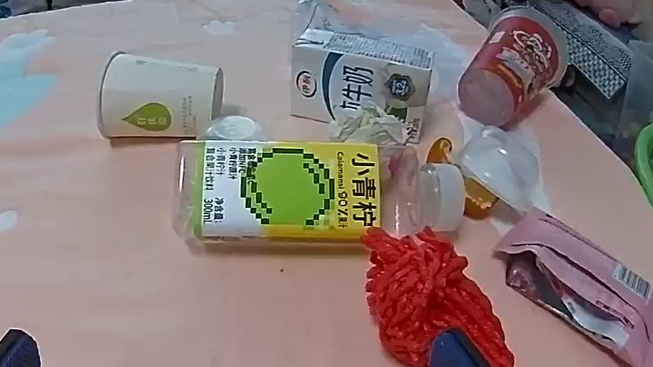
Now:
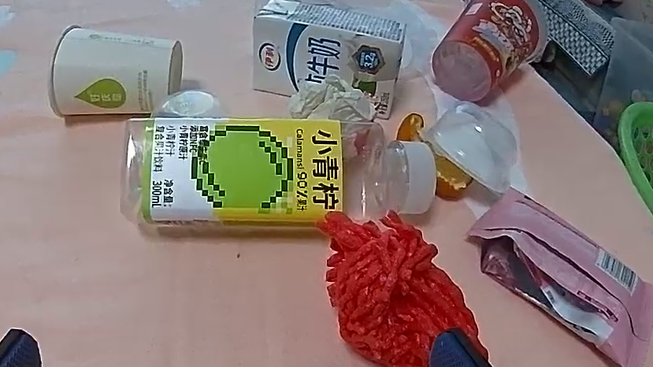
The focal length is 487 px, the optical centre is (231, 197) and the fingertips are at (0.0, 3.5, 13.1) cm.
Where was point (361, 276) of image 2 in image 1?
[400, 284]
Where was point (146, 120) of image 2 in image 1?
[197, 143]
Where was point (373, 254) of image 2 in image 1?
[411, 264]
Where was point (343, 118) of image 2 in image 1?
[379, 142]
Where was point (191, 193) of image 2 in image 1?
[240, 210]
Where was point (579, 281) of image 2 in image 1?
[598, 292]
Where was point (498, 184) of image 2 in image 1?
[521, 204]
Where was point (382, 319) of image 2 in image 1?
[419, 324]
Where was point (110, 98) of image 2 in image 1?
[156, 122]
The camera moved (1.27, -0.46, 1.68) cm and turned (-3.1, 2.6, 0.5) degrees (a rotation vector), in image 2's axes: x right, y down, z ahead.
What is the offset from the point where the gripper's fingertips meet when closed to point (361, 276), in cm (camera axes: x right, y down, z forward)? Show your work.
Same point in image 1: (400, 284)
Lens distortion: too large to triangulate
Estimated depth ≈ 18.9 cm
Right of the camera ≈ 5.2 cm
Down from the camera ≈ 3.2 cm
From the fingertips = (right, down, depth) - fingertips = (5.2, 3.2, 18.9) - (0.0, 3.5, 13.1) = (5.2, -0.3, 5.8) cm
Between the fingers? no
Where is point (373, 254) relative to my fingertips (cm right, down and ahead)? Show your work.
Same point in image 1: (411, 264)
Lens distortion: too large to triangulate
Estimated depth ≈ 18.9 cm
Right of the camera ≈ 5.7 cm
Down from the camera ≈ 2.3 cm
From the fingertips = (right, down, depth) - fingertips = (5.7, 2.3, 18.9) - (0.0, 3.5, 13.1) = (5.7, -1.2, 5.8) cm
Between the fingers? no
